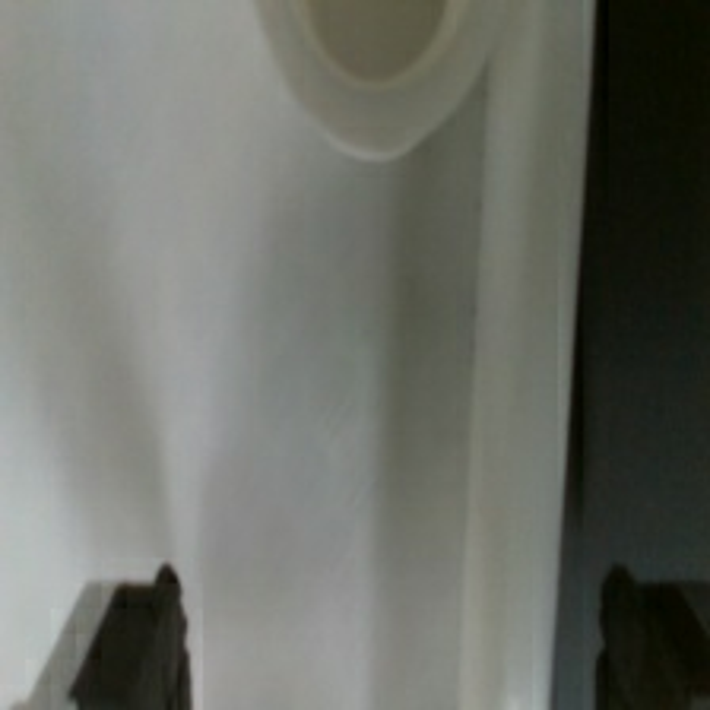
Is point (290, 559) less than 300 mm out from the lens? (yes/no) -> Yes
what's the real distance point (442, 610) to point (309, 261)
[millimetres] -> Just about 51 mm.
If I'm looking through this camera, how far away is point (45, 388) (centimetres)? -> 10.5 cm or so.
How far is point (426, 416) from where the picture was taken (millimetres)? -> About 104 mm from the camera.
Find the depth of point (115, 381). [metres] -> Maybe 0.105 m.
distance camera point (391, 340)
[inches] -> The depth is 4.0 in.
